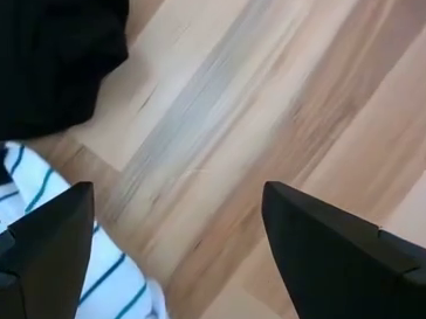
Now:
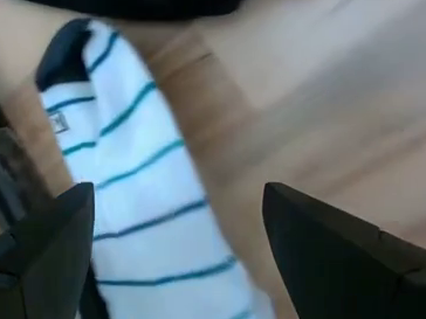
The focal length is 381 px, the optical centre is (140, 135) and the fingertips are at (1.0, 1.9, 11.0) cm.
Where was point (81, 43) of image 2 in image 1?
[2, 157]
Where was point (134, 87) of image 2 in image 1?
[41, 175]
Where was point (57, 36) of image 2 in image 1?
out of view
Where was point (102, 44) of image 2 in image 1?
[15, 155]
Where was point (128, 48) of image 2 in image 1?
[32, 152]
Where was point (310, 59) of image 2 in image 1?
[138, 135]
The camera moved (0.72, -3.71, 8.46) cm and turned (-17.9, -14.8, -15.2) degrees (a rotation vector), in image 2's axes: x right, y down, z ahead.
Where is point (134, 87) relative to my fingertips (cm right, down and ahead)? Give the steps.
In image 1: (41, 175)
Lens distortion: small
Corrected for the turn = (41, 175) rotated by (17.9, 14.8, 15.2) degrees = (149, 42)
Shift in y = 42 - 87 = -45 px
Pixels from centre = 42 - 135 = -93 px
Depth = (focal length * move down - pixels from centre * move ahead) / shift = (381 * (-3.71) - (-93) * 8.46) / (-45) = (-1413.51 - (-786.78)) / (-45) = -626.73 / (-45) = 13.9 cm
Right of the camera = (x - centre x) * depth / focal length = (134 - 140) * 13.9 / 381 = -0.2 cm
Down from the camera = (y - centre y) * depth / focal length = (87 - 135) * 13.9 / 381 = -1.8 cm
Offset = (right, down, depth) - fingertips = (-0.2, -1.8, 13.9) - (1.0, 1.9, 11.0) = (-1.2, -3.7, 2.9) cm
If I closed now, would that point be between the fingertips? no
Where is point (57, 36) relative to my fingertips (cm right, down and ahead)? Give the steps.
In image 1: out of view, so can't triangulate
Estimated depth ≈ 16.4 cm
Right of the camera = (x - centre x) * depth / focal length = (57 - 140) * 16.4 / 381 = -3.6 cm
Down from the camera = (y - centre y) * depth / focal length = (36 - 135) * 16.4 / 381 = -4.3 cm
Offset = (right, down, depth) - fingertips = (-3.6, -4.3, 16.4) - (1.0, 1.9, 11.0) = (-4.6, -6.2, 5.4) cm
If I closed now, would that point be between the fingertips? no
